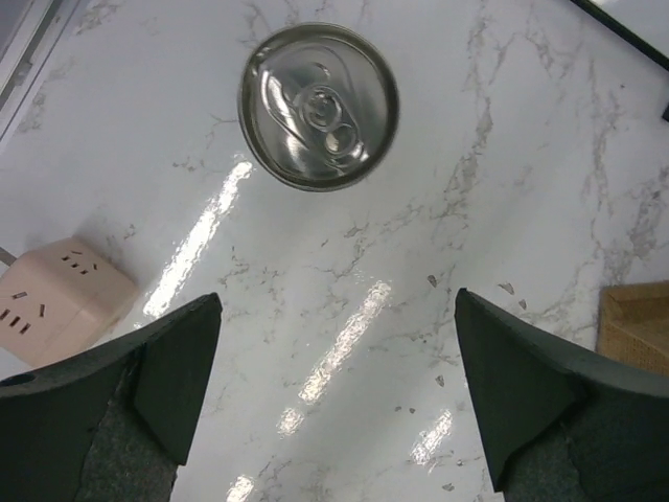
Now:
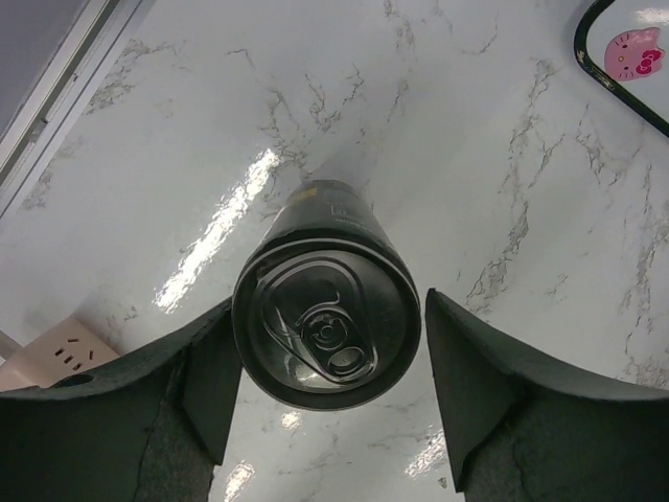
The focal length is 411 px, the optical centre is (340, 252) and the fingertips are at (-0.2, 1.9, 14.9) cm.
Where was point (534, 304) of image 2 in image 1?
[506, 196]
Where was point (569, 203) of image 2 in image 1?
[526, 97]
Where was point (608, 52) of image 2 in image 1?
out of view
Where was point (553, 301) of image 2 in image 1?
[522, 192]
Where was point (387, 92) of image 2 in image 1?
[353, 4]
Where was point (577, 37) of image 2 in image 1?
out of view
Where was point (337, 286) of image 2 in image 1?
[327, 67]
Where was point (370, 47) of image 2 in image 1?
out of view
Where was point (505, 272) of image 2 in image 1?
[476, 166]
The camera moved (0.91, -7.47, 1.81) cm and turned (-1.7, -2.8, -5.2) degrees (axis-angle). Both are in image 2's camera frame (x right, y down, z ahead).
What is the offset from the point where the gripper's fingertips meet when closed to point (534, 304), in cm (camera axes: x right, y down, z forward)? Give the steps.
Match in image 1: (506, 196)
Lens distortion: small
With the camera's turn undone = (506, 196) rotated by (1.7, 2.8, 5.2) degrees = (536, 199)
Disparity in y = 199 - 304 = -105 px
Pixels from centre = 199 - 252 = -53 px
Depth = (focal length × move down - pixels from centre × move ahead) / disparity = (411 × (-7.47) - (-53) × 1.81) / (-105) = (-3070.17 - (-95.93)) / (-105) = -2974.24 / (-105) = 28.3 cm
Right of the camera = (x - centre x) × depth / focal length = (534 - 340) × 28.3 / 411 = 13.4 cm
Down from the camera = (y - centre y) × depth / focal length = (304 - 252) × 28.3 / 411 = 3.6 cm
From the fingertips = (right, down, depth) - fingertips = (13.4, 3.6, 28.3) - (-0.2, 1.9, 14.9) = (13.6, 1.7, 13.4) cm
Is that point where the fingertips would close? no
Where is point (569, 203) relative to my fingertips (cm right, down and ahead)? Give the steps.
Match in image 1: (526, 97)
Lens distortion: small
With the camera's turn undone = (526, 97) rotated by (1.7, 2.8, 5.2) degrees = (568, 98)
Disparity in y = 98 - 203 = -105 px
Pixels from centre = 98 - 252 = -154 px
Depth = (focal length × move down - pixels from centre × move ahead) / disparity = (411 × (-7.47) - (-154) × 1.81) / (-105) = (-3070.17 - (-278.74)) / (-105) = -2791.43 / (-105) = 26.6 cm
Right of the camera ≈ 15.0 cm
Down from the camera ≈ -3.2 cm
From the fingertips = (right, down, depth) - fingertips = (15.0, -3.2, 26.6) - (-0.2, 1.9, 14.9) = (15.2, -5.1, 11.7) cm
Is that point where the fingertips would close? no
